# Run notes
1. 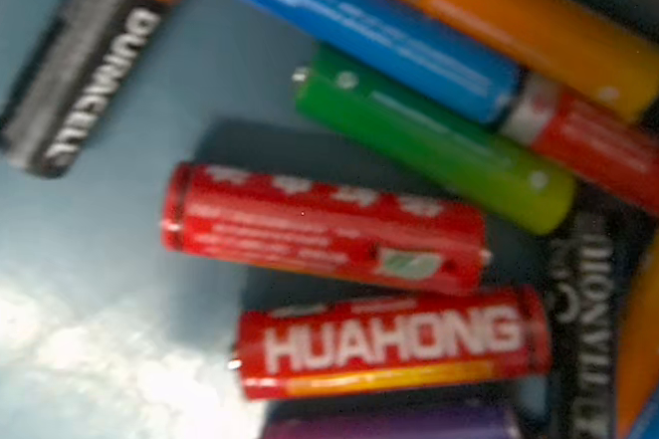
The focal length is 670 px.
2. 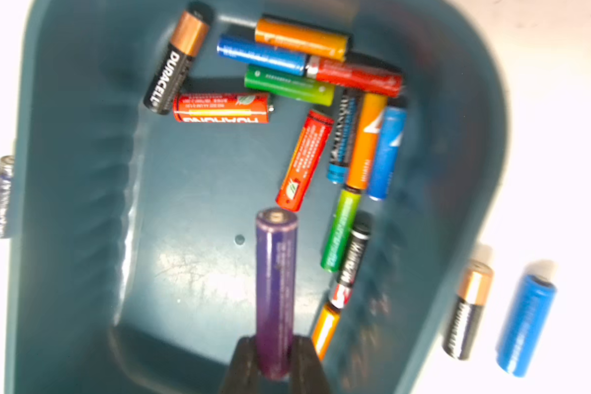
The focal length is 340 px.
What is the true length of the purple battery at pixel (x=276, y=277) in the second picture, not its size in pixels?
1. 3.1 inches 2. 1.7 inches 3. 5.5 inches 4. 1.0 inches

2.

